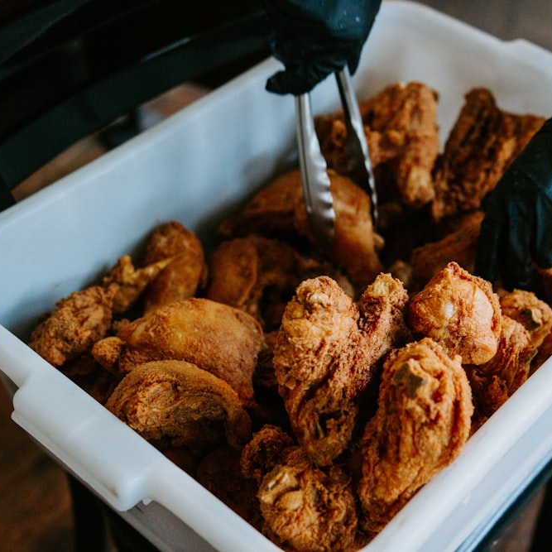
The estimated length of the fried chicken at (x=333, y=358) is 12.0 centimetres.
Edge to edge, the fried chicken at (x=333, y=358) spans 6.5 centimetres.
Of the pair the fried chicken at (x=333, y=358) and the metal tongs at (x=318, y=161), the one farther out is the metal tongs.
